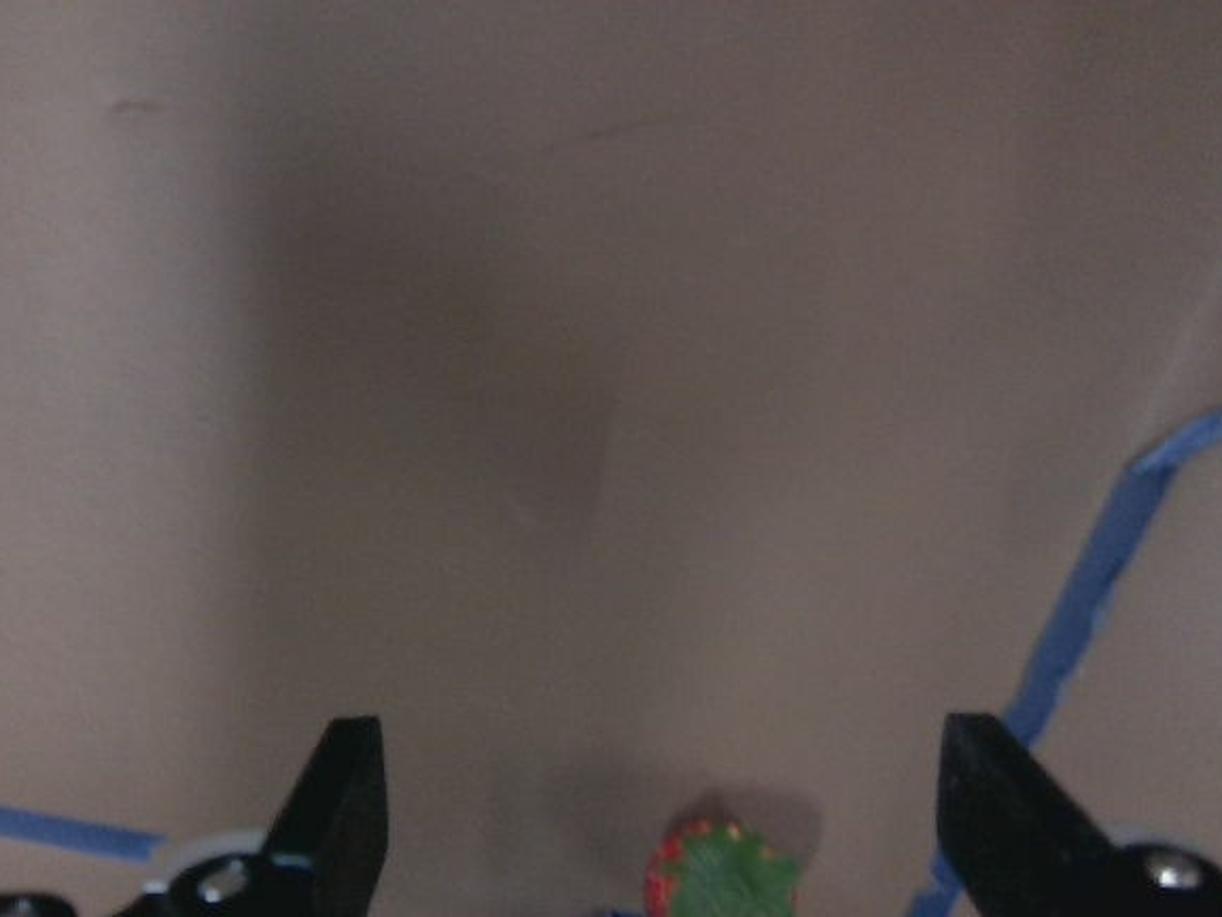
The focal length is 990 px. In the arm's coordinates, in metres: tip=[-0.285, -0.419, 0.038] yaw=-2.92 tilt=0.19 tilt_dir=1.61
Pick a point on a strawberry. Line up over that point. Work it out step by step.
Strawberry: pixel (720, 890)
Spot straight below the gripper: (656, 616)
Error right in the picture ≈ 0.013 m
Error up in the picture ≈ -0.052 m
Picture right, in the arm's axes = (cos(yaw), sin(yaw)) = (cos(-2.92), sin(-2.92)) = (-0.976, -0.220)
Picture up, in the arm's axes = (-sin(yaw), cos(yaw)) = (0.220, -0.976)
Move = error right × picture right + error up × picture up = 0.013 × (-0.976, -0.220) + (-0.052) × (0.220, -0.976) = (-0.024, 0.048) m
New position = tip + move = (-0.285, -0.419) + (-0.024, 0.048) = (-0.309, -0.371) m
Distance to move = √((-0.024)² + 0.048²) = 0.054 m
Lined up already (within 0.02 m)? 0.054 ≥ 0.02, so no
